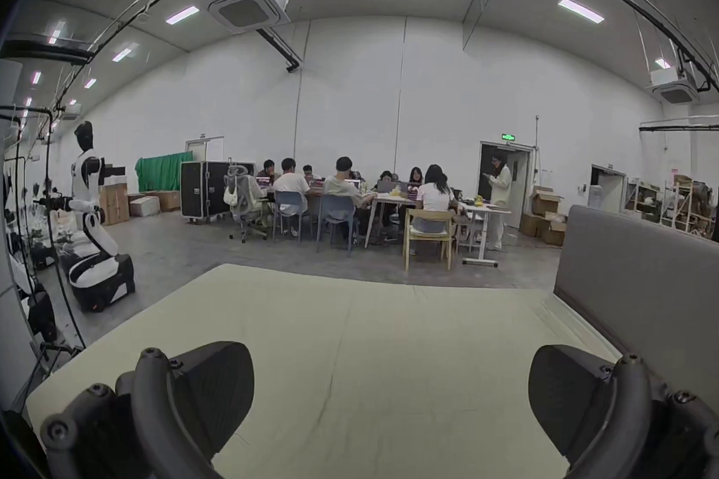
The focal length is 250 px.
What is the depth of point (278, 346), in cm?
69.6
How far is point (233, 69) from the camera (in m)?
5.210
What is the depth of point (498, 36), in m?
4.969
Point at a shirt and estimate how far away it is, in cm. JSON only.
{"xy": [435, 199], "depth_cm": 277.2}
